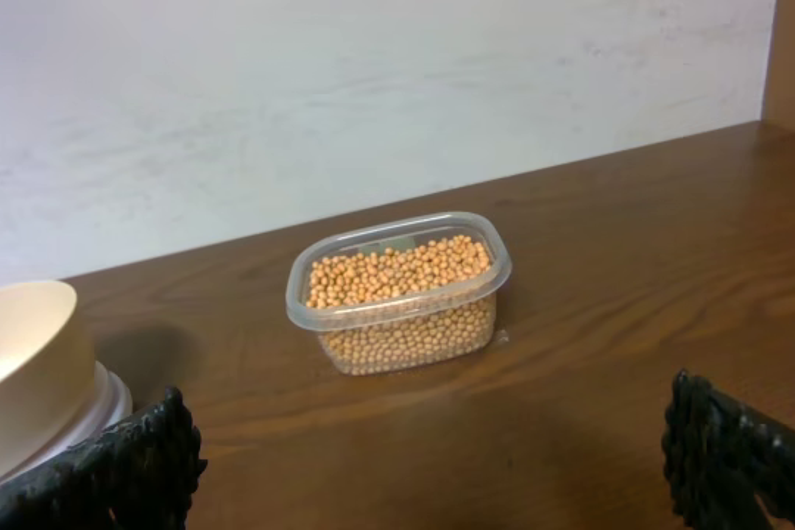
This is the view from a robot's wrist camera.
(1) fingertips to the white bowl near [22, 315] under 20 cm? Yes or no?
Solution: no
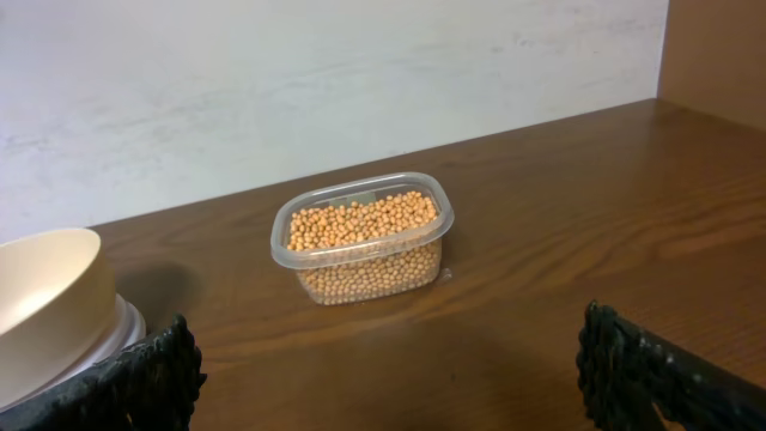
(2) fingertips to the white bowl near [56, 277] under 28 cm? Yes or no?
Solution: no
